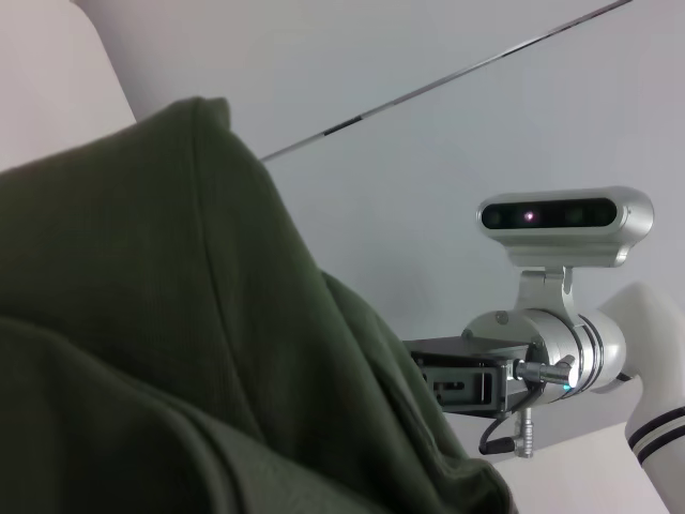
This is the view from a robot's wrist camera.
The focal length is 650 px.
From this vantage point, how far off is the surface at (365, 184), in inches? That's 25.0 inches.
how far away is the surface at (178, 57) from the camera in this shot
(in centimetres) I'd say 64.0 centimetres.
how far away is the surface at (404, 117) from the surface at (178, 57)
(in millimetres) The distance is about 228 millimetres.
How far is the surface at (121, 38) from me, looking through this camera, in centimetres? I'd say 64.3 centimetres.
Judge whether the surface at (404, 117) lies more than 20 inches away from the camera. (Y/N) Y
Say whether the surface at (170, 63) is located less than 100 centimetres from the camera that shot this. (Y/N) Y
